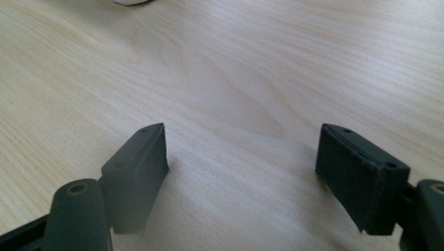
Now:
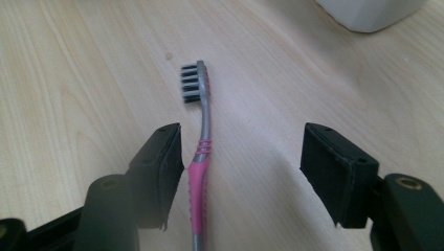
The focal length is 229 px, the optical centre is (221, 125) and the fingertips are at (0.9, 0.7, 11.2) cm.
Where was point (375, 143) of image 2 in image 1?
[149, 86]
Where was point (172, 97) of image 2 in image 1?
out of view
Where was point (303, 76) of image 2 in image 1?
[78, 50]
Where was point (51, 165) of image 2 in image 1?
out of view
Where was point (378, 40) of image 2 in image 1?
[151, 7]
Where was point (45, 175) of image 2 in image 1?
out of view
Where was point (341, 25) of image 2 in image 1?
[118, 3]
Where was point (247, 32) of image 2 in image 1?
[21, 26]
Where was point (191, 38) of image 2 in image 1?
out of view
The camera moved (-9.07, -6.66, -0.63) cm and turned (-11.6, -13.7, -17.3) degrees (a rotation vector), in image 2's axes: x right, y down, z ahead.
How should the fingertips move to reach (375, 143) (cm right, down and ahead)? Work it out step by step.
Same point in image 1: (149, 86)
Lens distortion: small
Corrected for the turn = (149, 86) rotated by (11.6, 13.7, 17.3) degrees = (225, 27)
Parallax in x = 225 - 375 = -150 px
Pixels from centre = 225 - 221 = 4 px
Depth = (focal length * move right - pixels from centre * move ahead) / parallax = (229 * (-9.07) - 4 * (-0.63)) / (-150) = (-2077.03 - (-2.52)) / (-150) = -2074.51 / (-150) = 13.8 cm
Right of the camera ≈ 9.4 cm
Down from the camera ≈ 1.1 cm
From the fingertips = (right, down, depth) - fingertips = (9.4, 1.1, 13.8) - (0.9, 0.7, 11.2) = (8.5, 0.4, 2.6) cm
Between the fingers? no
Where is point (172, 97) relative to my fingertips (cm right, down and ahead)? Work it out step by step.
Same point in image 1: out of view, so can't triangulate
Depth by eye ≈ 16.1 cm
Right of the camera = (x - centre x) * depth / focal length = (172 - 221) * 16.1 / 229 = -3.4 cm
Down from the camera = (y - centre y) * depth / focal length = (97 - 125) * 16.1 / 229 = -2.0 cm
From the fingertips = (right, down, depth) - fingertips = (-3.4, -2.0, 16.1) - (0.9, 0.7, 11.2) = (-4.3, -2.7, 4.9) cm
Between the fingers? no
